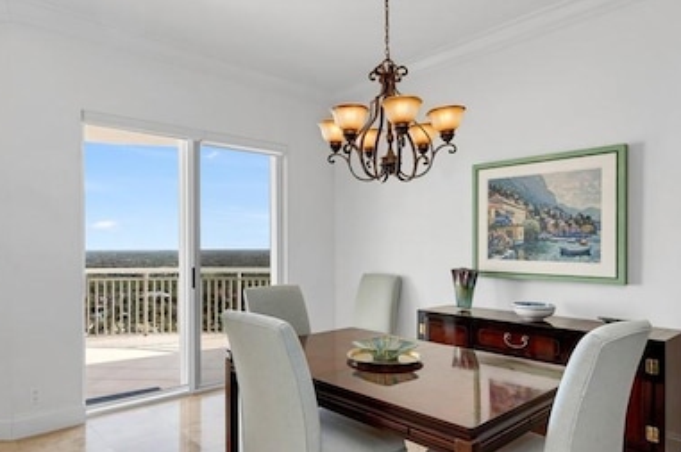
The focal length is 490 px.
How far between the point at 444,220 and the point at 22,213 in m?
3.12

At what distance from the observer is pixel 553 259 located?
3354 mm

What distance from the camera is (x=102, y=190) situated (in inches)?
151

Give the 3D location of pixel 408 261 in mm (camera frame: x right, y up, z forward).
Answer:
(593, -327, 4358)

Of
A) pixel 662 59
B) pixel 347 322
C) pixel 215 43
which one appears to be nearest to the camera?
pixel 662 59

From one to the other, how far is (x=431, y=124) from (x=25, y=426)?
316 centimetres

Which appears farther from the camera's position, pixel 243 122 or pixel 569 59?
pixel 243 122

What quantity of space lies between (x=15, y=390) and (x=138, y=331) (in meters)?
1.99

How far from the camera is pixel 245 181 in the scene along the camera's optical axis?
4.62m

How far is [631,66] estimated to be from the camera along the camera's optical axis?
3106 millimetres

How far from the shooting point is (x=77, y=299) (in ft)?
11.0

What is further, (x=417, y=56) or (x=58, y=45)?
(x=417, y=56)

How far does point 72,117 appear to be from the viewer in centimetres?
340

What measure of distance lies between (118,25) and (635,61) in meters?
3.43

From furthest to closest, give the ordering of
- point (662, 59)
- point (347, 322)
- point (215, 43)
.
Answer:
point (347, 322)
point (215, 43)
point (662, 59)

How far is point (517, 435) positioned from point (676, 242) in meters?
1.87

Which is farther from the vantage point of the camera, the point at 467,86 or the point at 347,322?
the point at 347,322

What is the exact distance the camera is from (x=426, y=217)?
423 cm

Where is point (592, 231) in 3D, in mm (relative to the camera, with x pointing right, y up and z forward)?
(1588, -43, 3176)

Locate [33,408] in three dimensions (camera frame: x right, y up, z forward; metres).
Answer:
(-2.06, -1.22, 3.10)

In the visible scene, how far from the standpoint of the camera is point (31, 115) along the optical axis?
10.6 feet

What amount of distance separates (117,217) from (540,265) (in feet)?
10.9

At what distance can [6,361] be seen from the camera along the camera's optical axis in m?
3.04
